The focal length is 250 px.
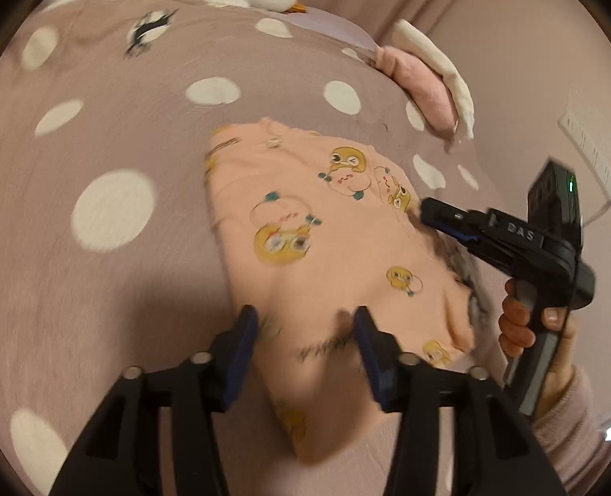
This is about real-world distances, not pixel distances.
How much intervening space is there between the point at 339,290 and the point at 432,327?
8.2 cm

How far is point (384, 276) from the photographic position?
6.18 inches

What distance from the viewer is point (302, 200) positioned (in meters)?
0.164

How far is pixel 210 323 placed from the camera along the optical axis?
0.124 m

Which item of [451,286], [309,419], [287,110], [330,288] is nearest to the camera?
[309,419]

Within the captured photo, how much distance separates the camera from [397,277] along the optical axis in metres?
0.160

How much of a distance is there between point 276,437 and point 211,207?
149mm

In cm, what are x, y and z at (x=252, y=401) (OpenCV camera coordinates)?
(-2.8, 8.1, 10.8)

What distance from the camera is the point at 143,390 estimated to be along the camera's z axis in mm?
55

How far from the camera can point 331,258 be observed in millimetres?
150

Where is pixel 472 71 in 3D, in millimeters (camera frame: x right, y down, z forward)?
(784, -841, 716)

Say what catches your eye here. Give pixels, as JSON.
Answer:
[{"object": "mauve polka-dot bedspread", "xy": [108, 122]}]

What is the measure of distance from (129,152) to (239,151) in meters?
0.102

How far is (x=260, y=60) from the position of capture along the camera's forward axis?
267 mm

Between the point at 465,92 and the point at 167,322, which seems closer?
the point at 167,322

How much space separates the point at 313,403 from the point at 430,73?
552 millimetres

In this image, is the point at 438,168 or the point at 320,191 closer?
the point at 320,191

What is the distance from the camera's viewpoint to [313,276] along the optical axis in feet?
0.454
